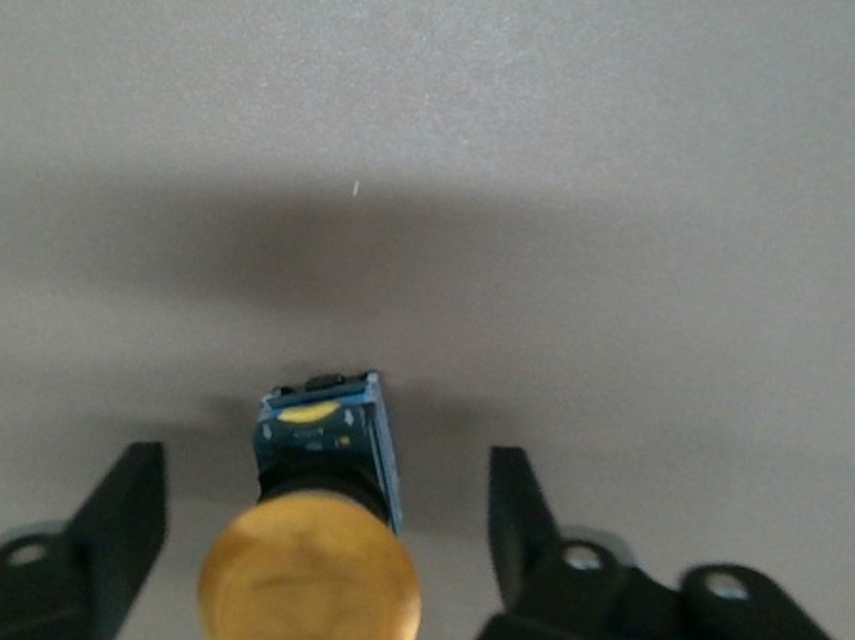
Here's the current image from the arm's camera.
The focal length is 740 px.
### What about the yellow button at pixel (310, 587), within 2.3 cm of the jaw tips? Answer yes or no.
No.

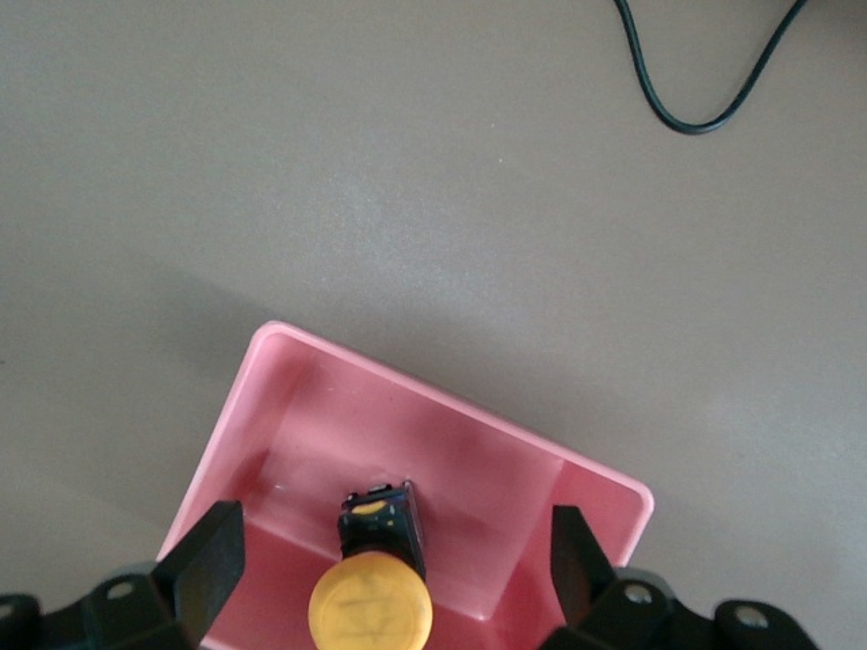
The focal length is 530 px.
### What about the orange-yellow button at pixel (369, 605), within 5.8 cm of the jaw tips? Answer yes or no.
Yes.

